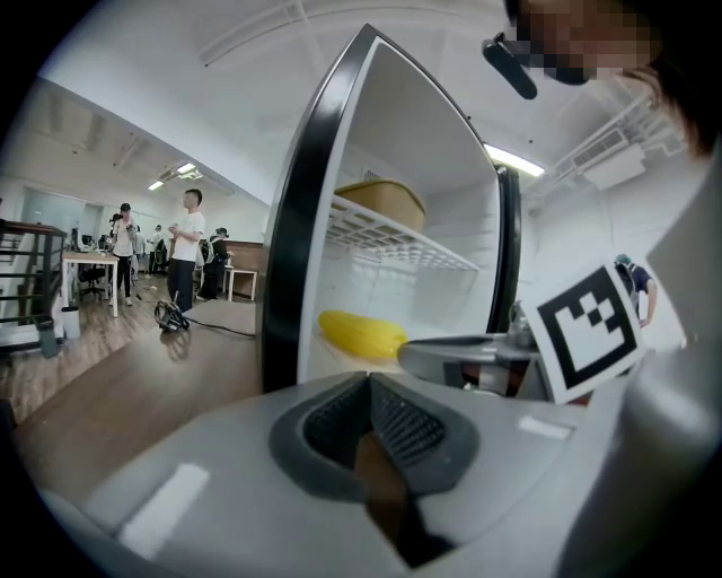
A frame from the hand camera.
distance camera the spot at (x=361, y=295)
0.389 meters.
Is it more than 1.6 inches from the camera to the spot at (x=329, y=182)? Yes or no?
Yes.
